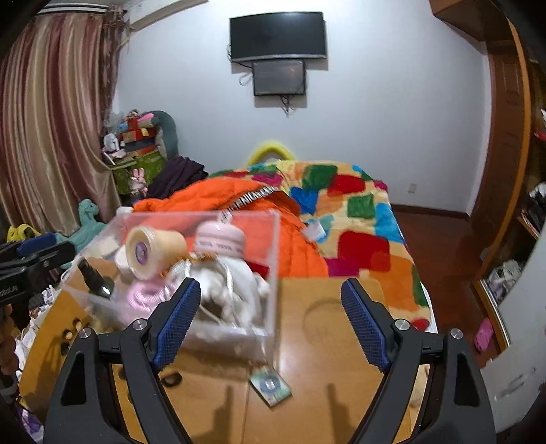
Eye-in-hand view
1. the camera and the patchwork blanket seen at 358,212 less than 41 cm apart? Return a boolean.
False
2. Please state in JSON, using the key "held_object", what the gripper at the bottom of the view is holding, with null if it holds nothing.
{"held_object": null}
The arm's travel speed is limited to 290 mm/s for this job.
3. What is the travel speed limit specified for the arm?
290 mm/s
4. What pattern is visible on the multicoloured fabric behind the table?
A patchwork of coloured squares
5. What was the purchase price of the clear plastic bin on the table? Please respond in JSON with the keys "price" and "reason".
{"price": null, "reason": "The price cannot be determined from the photo."}
